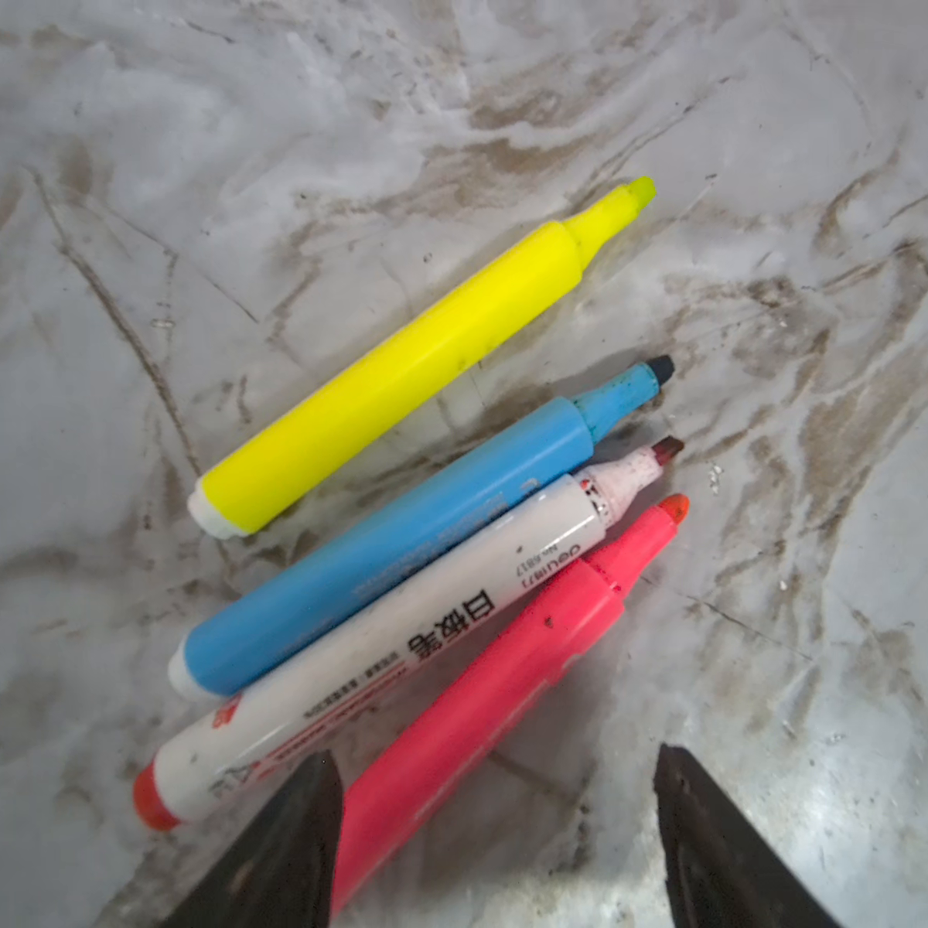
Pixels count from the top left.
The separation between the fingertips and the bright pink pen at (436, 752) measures 1.6cm.
